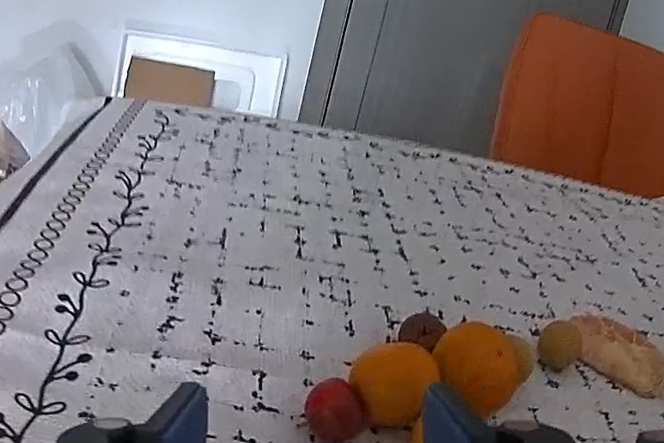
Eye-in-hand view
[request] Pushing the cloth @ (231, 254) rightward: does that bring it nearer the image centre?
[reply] Yes
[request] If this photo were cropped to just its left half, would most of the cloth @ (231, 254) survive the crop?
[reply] Yes
